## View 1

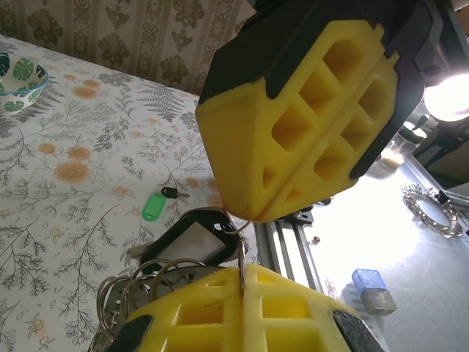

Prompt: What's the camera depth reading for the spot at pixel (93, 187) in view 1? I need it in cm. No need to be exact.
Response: Estimated at 36 centimetres.

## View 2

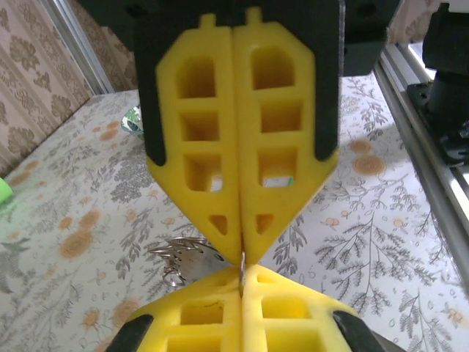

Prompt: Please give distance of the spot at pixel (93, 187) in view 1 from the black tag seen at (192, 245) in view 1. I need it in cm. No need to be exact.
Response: It comes to 31 centimetres.

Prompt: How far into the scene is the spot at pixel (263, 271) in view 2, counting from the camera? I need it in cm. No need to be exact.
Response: Its depth is about 8 centimetres.

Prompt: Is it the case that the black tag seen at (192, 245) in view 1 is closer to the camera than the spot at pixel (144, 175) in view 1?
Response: Yes

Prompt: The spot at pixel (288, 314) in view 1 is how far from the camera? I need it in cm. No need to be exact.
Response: Depth: 7 centimetres.

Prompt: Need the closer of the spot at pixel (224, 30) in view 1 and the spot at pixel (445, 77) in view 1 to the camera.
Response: The spot at pixel (445, 77) in view 1 sits closer.

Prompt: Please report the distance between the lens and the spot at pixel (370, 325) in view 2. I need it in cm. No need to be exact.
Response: Somewhere near 24 centimetres.

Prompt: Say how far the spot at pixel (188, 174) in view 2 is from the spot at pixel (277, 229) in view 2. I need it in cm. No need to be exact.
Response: I get 3 centimetres.

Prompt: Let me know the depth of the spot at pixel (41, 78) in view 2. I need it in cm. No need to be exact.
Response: Looks like 65 centimetres.

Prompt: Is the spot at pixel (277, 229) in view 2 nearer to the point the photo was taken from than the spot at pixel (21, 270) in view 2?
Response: Yes

